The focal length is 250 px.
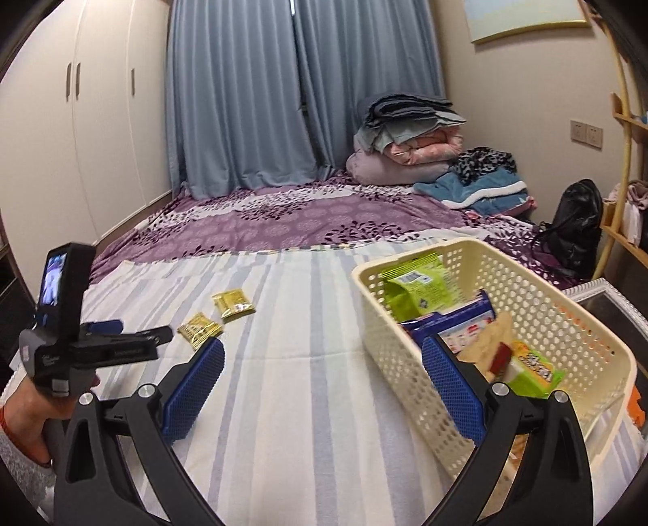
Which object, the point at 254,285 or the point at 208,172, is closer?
the point at 254,285

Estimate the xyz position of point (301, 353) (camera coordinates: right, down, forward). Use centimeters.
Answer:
(-2.7, 10.7, 29.3)

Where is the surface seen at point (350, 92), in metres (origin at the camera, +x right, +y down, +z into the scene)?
(0.180, -1.141, 1.341)

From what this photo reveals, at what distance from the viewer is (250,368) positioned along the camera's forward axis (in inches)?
10.87

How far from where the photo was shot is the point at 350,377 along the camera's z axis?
25.4cm

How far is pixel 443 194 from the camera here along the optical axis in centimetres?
108.5

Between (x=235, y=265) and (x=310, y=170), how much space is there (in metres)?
0.98

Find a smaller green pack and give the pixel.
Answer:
(535,370)

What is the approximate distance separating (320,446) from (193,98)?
1.72 meters

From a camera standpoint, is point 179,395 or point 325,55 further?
point 325,55

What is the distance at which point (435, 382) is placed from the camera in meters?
0.09

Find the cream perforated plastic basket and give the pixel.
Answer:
(567, 324)

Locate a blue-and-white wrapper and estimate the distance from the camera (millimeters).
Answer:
[466, 324], 202 millimeters

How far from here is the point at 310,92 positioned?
1.19 m

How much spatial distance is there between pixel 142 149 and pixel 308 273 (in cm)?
130.2

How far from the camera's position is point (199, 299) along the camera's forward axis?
42.4cm

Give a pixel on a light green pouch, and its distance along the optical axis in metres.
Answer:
(421, 283), 0.240 metres

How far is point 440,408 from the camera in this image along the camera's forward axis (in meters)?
0.14

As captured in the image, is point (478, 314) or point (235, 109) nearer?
point (478, 314)

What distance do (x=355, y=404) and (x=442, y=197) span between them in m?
1.10

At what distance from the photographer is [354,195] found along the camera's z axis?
3.908 feet
